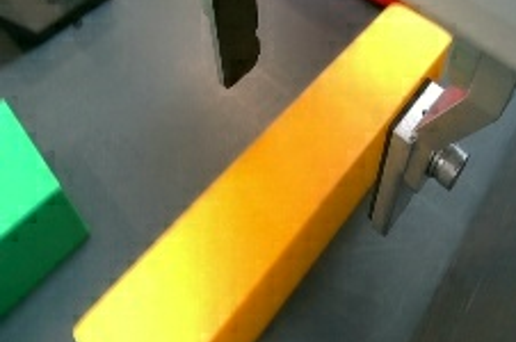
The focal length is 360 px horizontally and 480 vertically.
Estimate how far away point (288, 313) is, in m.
0.159
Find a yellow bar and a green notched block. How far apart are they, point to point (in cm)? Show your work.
Yellow bar: pixel (167, 336), depth ~ 11.8 cm
Green notched block: pixel (39, 226), depth ~ 15.4 cm
Difference across the image ~ 7.3 cm
Depth difference = 15.4 - 11.8 = 3.6 cm
Total distance = sqrt(difference across the image**2 + depth difference**2) = sqrt(7.3**2 + 3.6**2) = 8.1 cm
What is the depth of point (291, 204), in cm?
14.0
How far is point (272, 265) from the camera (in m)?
0.130
